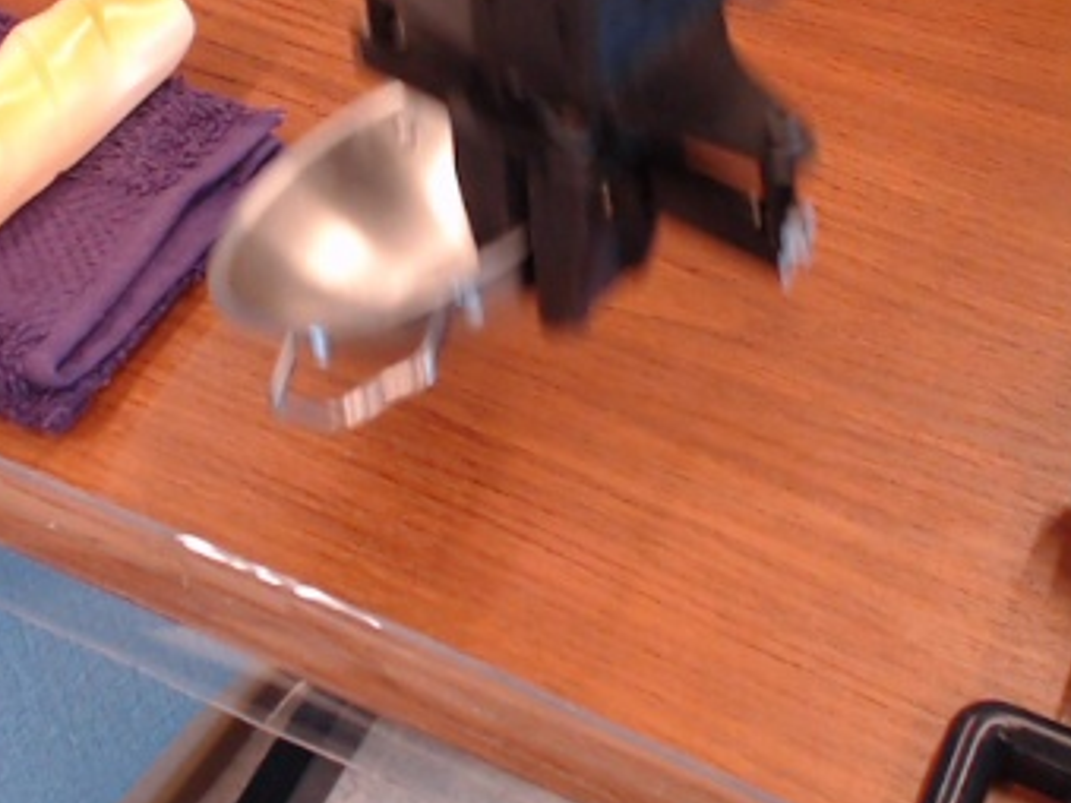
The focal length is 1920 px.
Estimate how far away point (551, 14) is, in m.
0.327
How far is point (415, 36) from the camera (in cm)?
37.5
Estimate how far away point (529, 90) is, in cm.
33.9
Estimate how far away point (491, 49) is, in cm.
34.4
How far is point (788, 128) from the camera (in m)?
0.328
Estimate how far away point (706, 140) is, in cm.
32.7
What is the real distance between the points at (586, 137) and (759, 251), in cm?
3.9
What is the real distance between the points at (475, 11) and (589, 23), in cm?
2.6
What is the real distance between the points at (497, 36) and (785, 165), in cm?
5.7
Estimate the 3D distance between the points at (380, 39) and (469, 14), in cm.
3.0
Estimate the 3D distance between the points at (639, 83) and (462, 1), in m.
0.039
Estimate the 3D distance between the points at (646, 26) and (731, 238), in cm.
4.1
